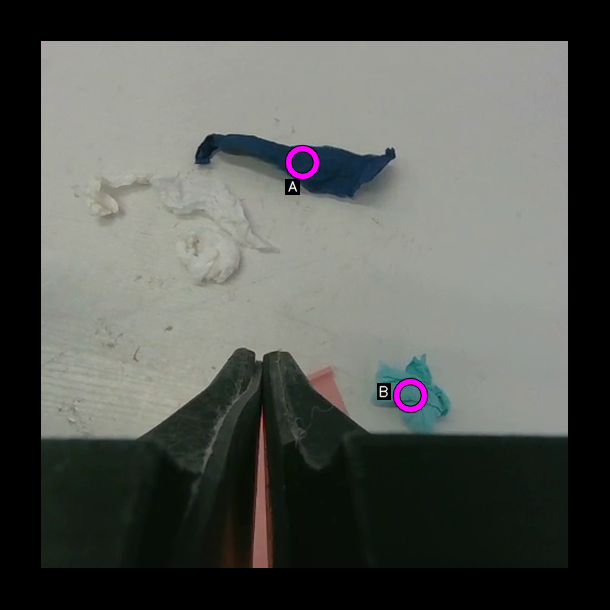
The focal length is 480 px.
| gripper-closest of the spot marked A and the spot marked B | spot marked B |
